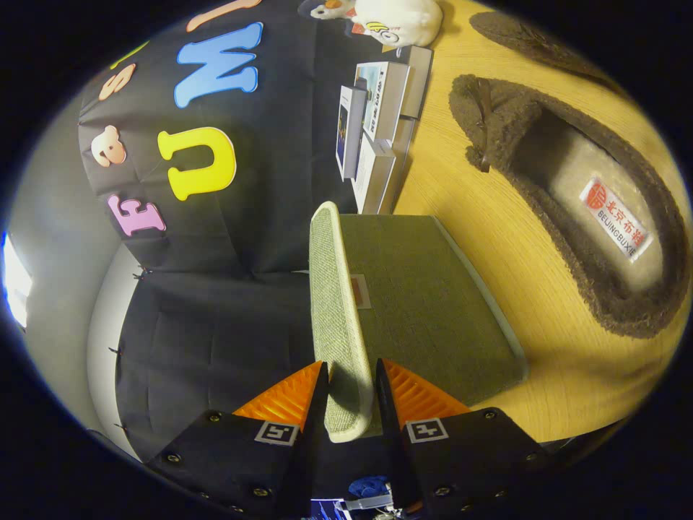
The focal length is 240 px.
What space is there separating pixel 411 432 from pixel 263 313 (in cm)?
97.2

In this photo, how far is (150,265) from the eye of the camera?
104.5cm

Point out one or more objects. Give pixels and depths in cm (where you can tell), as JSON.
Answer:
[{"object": "brown fuzzy shoe", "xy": [570, 209]}, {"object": "storage box lid", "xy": [336, 304]}, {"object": "wooden table", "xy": [512, 239], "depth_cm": 18.8}, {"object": "white plush toy", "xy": [401, 21]}]

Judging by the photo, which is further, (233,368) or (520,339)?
(233,368)

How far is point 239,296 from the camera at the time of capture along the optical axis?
3.210 feet

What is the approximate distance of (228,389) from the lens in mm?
680

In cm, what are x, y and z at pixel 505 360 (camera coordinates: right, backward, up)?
(14.1, -15.8, -10.1)

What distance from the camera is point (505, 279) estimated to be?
0.663 feet

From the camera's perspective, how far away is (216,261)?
42.19 inches

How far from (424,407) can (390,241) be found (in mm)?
201

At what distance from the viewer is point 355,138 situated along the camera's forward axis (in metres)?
0.418

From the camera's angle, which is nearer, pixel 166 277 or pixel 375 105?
pixel 375 105

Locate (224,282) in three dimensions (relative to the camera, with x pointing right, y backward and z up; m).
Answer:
(-0.579, -1.019, -0.114)

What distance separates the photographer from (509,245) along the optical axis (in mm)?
195

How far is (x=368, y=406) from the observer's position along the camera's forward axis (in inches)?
4.06

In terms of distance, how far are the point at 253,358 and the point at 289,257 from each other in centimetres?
55.1

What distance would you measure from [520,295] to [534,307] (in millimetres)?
22

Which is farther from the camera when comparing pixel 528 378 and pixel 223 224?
pixel 223 224
